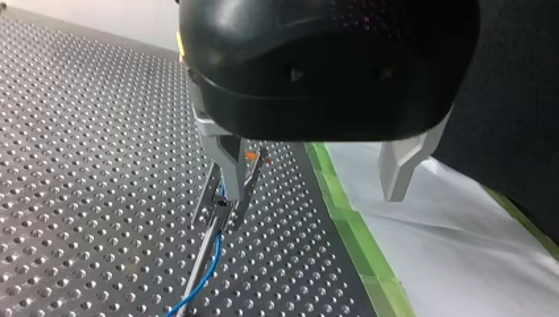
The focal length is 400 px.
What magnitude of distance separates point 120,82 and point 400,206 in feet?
1.551

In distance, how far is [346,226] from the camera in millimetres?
513

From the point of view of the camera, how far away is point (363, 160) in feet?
2.373

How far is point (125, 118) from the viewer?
543 millimetres

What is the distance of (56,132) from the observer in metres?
0.462

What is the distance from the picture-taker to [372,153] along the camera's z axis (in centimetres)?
76.3

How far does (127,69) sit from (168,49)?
17.1 centimetres

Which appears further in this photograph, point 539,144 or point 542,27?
point 539,144

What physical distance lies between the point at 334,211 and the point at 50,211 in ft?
1.064

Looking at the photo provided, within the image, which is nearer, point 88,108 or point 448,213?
point 88,108

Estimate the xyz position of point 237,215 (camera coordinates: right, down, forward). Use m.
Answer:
(-0.030, 0.030, 0.263)

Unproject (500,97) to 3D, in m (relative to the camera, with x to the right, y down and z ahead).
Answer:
(0.419, -0.143, 0.779)

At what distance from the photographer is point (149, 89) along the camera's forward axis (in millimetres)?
639

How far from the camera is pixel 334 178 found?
1.996 ft

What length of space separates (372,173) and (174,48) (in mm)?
504

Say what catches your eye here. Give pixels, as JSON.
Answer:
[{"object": "clip", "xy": [255, 157]}]

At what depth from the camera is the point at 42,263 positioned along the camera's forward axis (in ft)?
1.043
